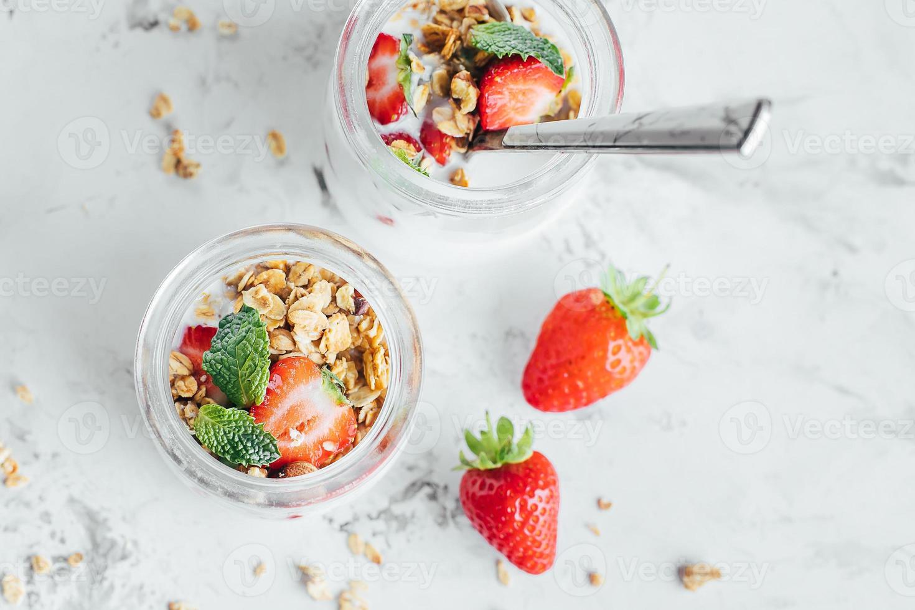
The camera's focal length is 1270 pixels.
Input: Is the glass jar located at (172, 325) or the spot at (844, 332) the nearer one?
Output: The glass jar located at (172, 325).
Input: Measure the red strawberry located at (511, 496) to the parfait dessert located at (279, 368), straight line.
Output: 8.6 centimeters.
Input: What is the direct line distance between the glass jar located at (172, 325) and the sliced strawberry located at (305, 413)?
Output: 5.0 centimeters.
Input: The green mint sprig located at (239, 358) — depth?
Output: 36.6 centimeters.
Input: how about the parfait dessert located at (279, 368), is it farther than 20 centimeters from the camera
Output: Yes.
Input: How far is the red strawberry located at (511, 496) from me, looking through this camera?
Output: 40.6 centimeters.
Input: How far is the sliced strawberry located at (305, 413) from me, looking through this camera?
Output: 37.5 centimeters.
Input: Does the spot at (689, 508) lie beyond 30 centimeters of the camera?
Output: Yes.
